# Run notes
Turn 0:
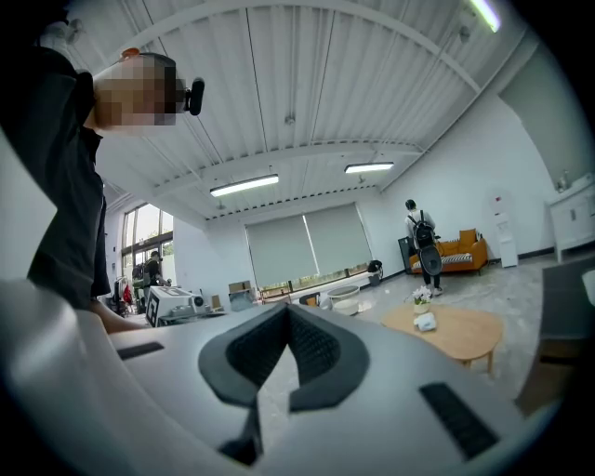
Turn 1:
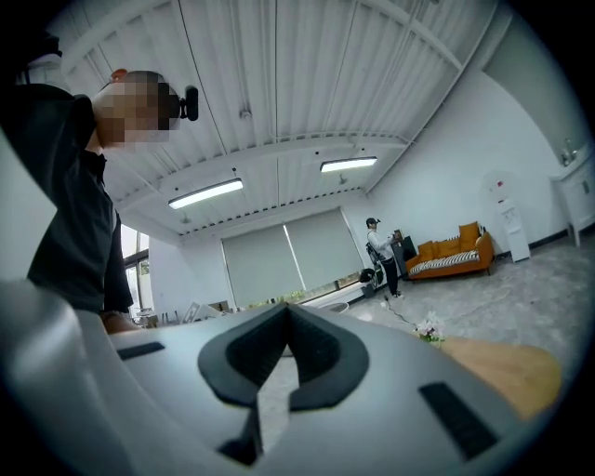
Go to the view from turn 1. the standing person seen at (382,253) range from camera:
8.4 feet
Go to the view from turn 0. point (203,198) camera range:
9.3 feet
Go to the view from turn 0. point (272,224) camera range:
13.9 feet
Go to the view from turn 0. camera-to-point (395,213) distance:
13.1 feet
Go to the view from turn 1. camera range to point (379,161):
9.7 feet
